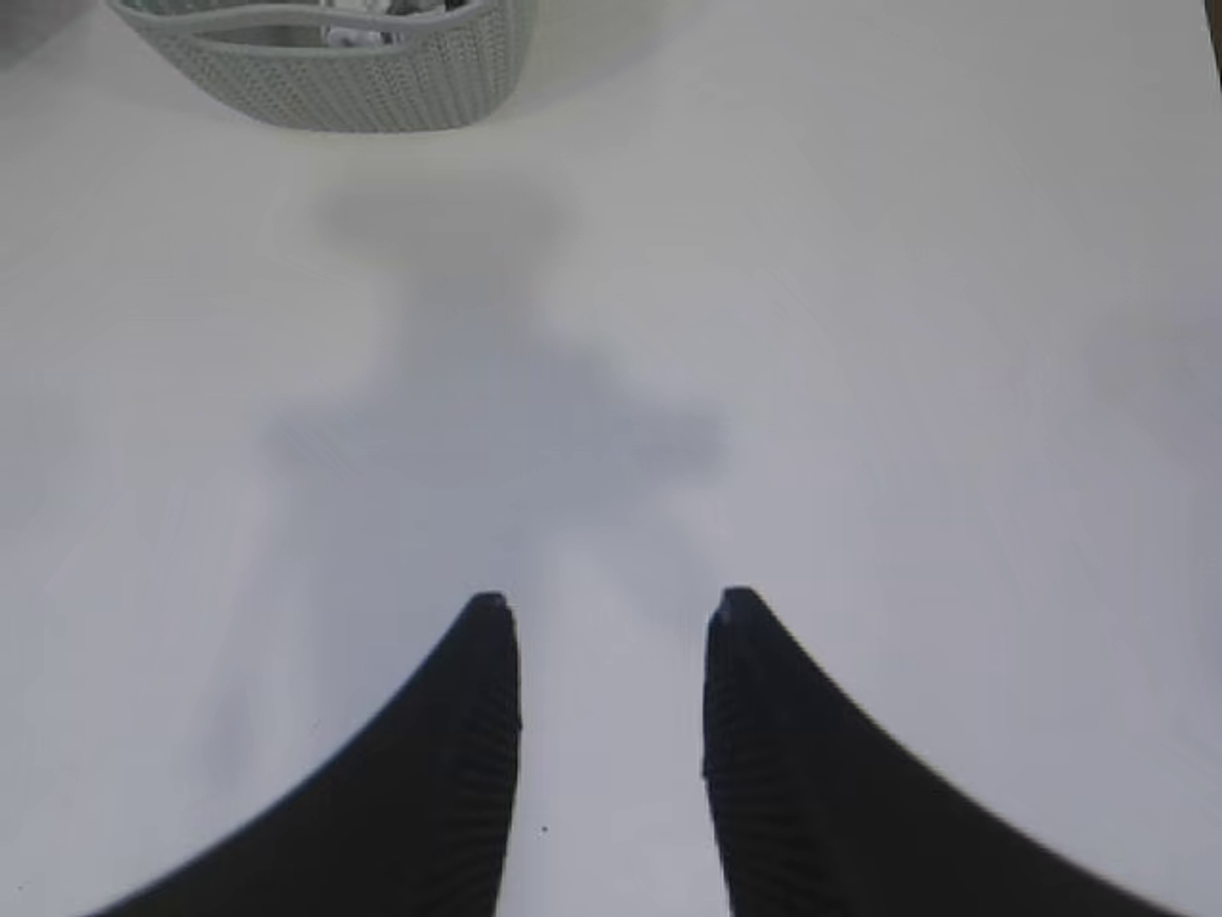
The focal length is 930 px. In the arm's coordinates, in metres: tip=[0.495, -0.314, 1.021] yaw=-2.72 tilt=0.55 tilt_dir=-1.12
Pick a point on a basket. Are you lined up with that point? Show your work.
Basket: pixel (447, 65)
Spot straight below the gripper: (604, 565)
Offset right in the picture ≈ -0.053 m
Offset up in the picture ≈ 0.172 m
Picture right, in the arm's axes = (cos(yaw), sin(yaw)) = (cos(-2.72), sin(-2.72)) = (-0.912, -0.409)
Picture up, in the arm's axes = (-sin(yaw), cos(yaw)) = (0.409, -0.912)
Move = offset right · picture right + offset up · picture up = -0.053 · (-0.912, -0.409) + 0.172 · (0.409, -0.912) = (0.119, -0.135) m
Target = tip + move = (0.495, -0.314) + (0.119, -0.135) = (0.614, -0.449) m
Distance to move = √(0.119² + (-0.135)²) = 0.180 m
Lined up (within 0.02 m)? 0.180 ≥ 0.02, so no
